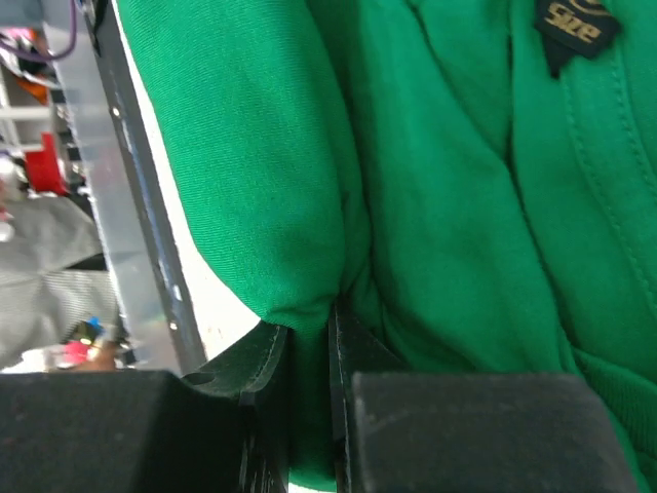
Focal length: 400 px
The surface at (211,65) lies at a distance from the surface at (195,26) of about 12 mm.
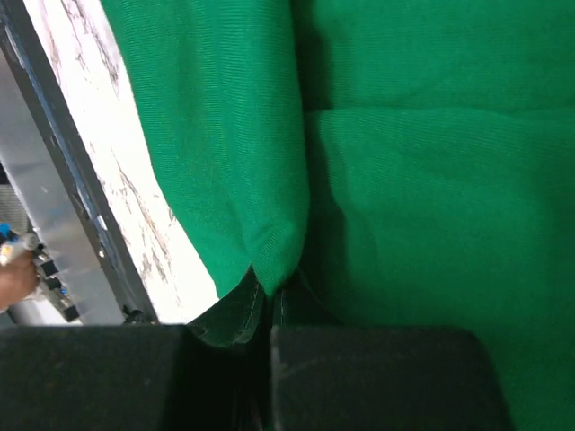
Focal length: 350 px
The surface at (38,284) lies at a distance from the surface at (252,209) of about 888 mm.
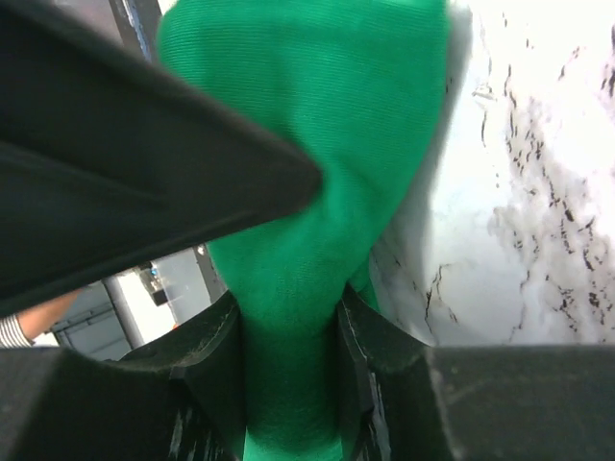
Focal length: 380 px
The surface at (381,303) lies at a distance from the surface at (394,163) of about 68 mm.
